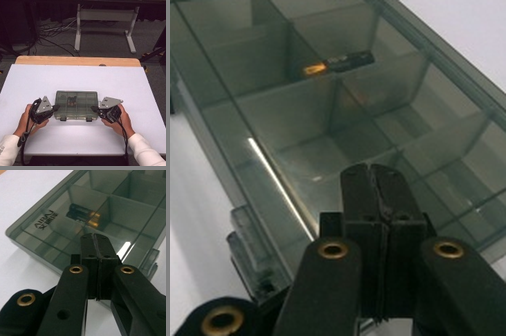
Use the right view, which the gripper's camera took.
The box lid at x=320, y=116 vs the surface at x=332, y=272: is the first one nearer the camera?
No.

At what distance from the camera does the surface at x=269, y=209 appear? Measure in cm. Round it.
12 centimeters.

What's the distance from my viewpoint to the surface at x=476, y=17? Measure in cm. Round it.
30 centimeters.

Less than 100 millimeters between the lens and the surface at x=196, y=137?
No.

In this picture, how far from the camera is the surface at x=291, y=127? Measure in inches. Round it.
7 inches.

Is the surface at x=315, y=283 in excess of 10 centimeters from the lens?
No.

